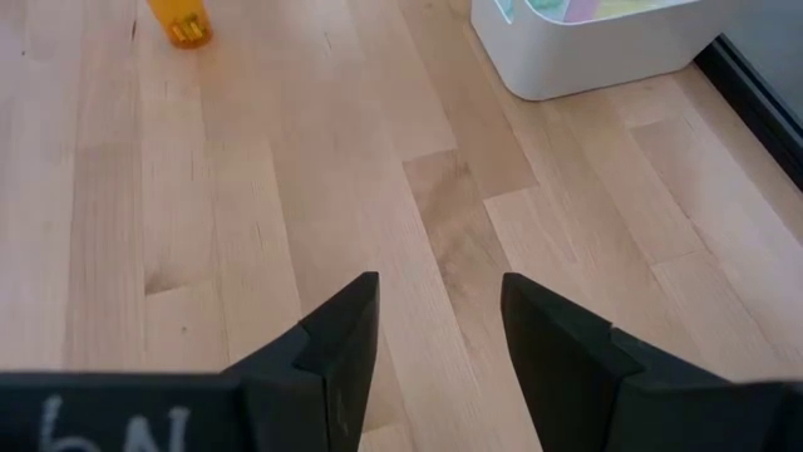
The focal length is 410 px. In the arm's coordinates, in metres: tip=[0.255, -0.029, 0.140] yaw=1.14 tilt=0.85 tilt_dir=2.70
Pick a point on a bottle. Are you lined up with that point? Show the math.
Bottle: at (185, 23)
Spot straight below the gripper: (416, 377)
Error right in the picture ≈ -0.195 m
Error up in the picture ≈ 0.279 m
Picture right, in the arm's axes = (cos(yaw), sin(yaw)) = (cos(1.14), sin(1.14)) = (0.418, 0.909)
Picture up, in the arm's axes = (-sin(yaw), cos(yaw)) = (-0.909, 0.418)
Move = error right · picture right + error up · picture up = -0.195 · (0.418, 0.909) + 0.279 · (-0.909, 0.418) = (-0.335, -0.061) m
Goal = tip + move = (0.255, -0.029) + (-0.335, -0.061) = (-0.080, -0.090) m
Distance to move = √((-0.335)² + (-0.061)²) = 0.341 m
Lined up (within 0.02 m)? 0.341 ≥ 0.02, so no
